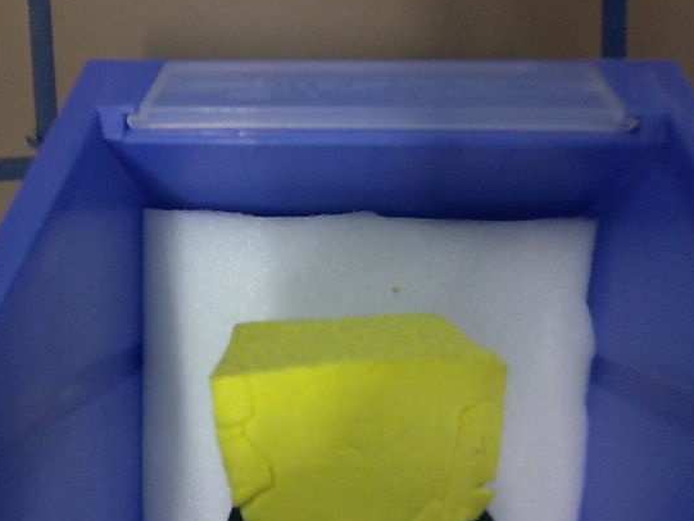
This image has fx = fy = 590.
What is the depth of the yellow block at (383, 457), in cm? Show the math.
Physical size ≈ 5.6 cm
Edges: (223, 457), (497, 457)
Apparent size = 497 - 223 = 274 px
Depth = focal length · physical size / apparent size = 590 · 5.6 / 274 = 12.1 cm
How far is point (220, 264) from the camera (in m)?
0.225
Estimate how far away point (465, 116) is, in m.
0.185
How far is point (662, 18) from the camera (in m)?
0.236
